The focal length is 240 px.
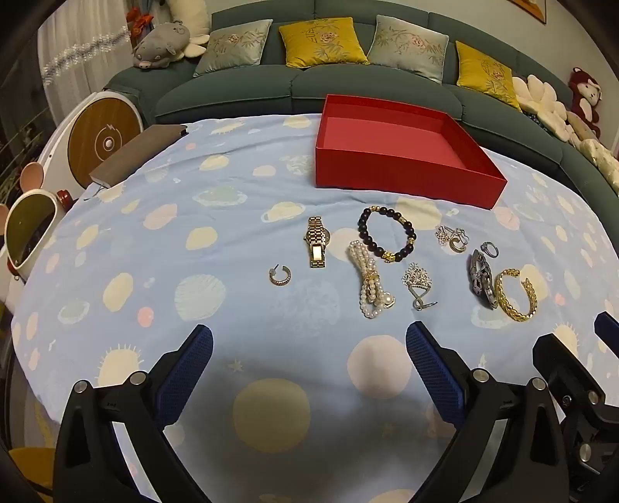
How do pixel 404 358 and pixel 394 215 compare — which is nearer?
pixel 404 358

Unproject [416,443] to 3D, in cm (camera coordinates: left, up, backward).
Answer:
(-7.0, -12.1, -11.3)

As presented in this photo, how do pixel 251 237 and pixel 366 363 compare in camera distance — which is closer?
pixel 366 363

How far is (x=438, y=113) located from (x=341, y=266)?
391 millimetres

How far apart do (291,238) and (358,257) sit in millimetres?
64

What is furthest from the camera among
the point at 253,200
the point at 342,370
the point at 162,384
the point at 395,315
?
the point at 253,200

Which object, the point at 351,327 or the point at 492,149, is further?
the point at 492,149

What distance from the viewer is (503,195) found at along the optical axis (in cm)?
27.0

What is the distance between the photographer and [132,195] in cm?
27.6

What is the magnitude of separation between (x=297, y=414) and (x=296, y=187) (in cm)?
22.7

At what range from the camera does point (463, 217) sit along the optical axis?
0.770ft

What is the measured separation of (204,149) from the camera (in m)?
0.337

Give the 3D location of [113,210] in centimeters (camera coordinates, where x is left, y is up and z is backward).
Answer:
(29.1, 7.3, -25.9)

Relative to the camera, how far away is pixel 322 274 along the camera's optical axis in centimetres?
19.6

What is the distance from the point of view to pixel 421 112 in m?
0.356

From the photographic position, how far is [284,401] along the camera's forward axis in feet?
0.448

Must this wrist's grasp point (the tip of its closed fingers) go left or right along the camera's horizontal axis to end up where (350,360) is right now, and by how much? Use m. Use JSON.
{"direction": "right", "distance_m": 0.028}

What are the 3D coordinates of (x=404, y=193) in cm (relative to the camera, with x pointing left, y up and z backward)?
(-10.8, 7.6, -25.4)

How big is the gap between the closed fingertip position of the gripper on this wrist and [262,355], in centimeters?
5.3

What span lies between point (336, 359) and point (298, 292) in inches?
2.38

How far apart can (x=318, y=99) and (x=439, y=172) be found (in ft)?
2.494

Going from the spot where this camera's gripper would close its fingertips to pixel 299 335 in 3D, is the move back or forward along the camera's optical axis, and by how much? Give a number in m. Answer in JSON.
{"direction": "forward", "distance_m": 0.035}

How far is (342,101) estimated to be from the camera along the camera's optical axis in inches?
14.46

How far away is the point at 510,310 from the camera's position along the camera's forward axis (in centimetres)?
16.3

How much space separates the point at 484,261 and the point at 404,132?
29.5 cm

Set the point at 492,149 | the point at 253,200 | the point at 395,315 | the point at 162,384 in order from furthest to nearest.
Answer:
1. the point at 492,149
2. the point at 253,200
3. the point at 395,315
4. the point at 162,384

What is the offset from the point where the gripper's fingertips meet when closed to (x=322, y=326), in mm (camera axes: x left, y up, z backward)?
(-9, -13, -39)
